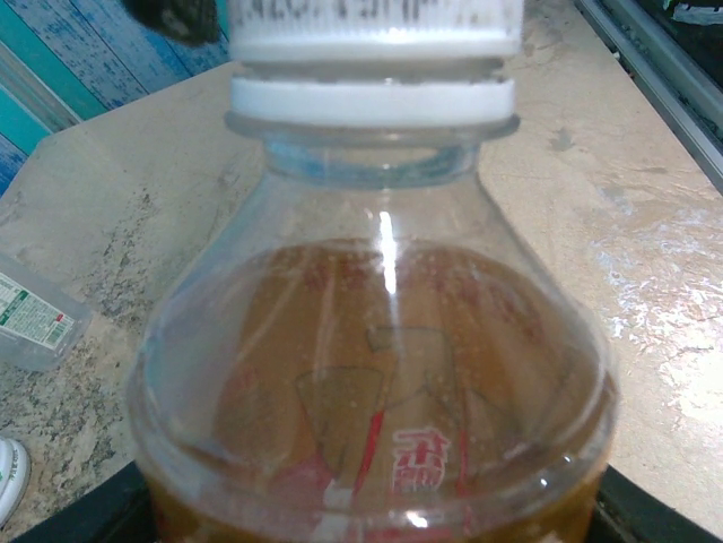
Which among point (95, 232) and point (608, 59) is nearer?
point (608, 59)

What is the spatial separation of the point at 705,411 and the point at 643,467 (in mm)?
35

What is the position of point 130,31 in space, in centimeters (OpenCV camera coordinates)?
(-32.2, -33.2, 60.2)

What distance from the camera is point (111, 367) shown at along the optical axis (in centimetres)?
31.6

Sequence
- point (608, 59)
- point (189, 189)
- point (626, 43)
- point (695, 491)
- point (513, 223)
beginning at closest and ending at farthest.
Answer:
1. point (695, 491)
2. point (513, 223)
3. point (608, 59)
4. point (626, 43)
5. point (189, 189)

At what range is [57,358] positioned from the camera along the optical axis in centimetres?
33.4

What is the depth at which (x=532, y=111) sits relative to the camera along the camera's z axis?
1.041 feet

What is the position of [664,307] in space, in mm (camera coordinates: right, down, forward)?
(143, 17, 207)

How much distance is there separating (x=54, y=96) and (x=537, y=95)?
70.7 cm

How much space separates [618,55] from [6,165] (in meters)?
0.751

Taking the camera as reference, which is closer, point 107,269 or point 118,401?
point 118,401

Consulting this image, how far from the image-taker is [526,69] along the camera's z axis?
34.8 centimetres

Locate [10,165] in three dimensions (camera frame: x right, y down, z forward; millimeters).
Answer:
(-499, -150, 616)

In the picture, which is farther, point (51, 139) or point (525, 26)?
point (51, 139)

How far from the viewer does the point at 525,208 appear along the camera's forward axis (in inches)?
10.61

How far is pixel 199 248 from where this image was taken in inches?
14.22

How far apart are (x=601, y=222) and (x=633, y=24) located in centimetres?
21.0

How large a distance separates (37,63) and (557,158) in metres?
0.737

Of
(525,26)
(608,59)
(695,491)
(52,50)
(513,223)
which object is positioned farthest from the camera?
(52,50)

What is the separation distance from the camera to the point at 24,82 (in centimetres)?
63.6

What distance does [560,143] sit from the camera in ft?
0.952

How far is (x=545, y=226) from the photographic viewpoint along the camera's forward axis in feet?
0.842

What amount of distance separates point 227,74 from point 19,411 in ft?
1.406
